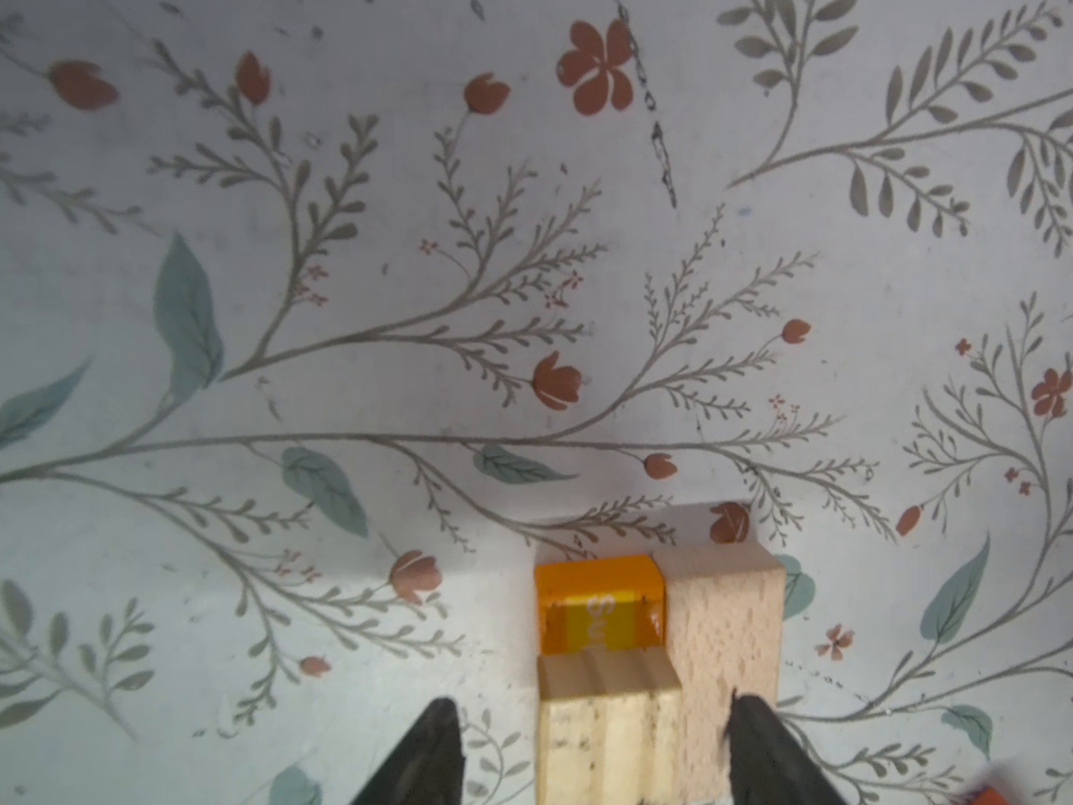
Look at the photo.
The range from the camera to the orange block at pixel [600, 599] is 11.4 cm.
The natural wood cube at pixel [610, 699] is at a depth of 10.3 cm.
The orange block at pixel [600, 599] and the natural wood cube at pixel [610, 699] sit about 1.9 cm from each other.
